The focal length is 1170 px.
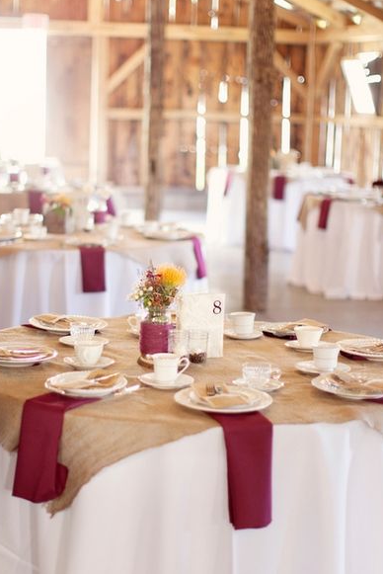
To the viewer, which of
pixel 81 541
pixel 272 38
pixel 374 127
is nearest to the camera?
pixel 81 541

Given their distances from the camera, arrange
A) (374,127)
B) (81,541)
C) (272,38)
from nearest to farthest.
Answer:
(81,541)
(272,38)
(374,127)

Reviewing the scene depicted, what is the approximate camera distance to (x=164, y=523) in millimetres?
2928

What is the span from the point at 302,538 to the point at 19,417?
0.81 meters

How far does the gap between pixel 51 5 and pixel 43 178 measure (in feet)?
15.7

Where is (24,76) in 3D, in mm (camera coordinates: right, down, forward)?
(-2054, -2581, 14263)

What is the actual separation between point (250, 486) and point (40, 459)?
1.77 ft

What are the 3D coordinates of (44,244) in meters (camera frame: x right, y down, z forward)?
(-0.76, -0.22, 6.04)

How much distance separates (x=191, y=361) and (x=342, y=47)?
10.8 meters

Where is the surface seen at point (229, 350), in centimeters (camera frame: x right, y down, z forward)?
(12, 20, 376)

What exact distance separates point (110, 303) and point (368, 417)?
3158 millimetres

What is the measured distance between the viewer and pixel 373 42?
505 inches

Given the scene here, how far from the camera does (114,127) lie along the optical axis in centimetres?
1440

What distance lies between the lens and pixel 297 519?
3.04 meters

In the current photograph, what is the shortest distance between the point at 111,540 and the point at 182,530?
0.18 meters

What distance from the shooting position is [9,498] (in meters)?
3.12

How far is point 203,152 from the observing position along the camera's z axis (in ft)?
48.5

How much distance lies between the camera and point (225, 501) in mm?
2970

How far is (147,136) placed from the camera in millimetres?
10351

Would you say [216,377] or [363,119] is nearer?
[216,377]

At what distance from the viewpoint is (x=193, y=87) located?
47.7 ft

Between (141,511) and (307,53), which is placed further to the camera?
(307,53)
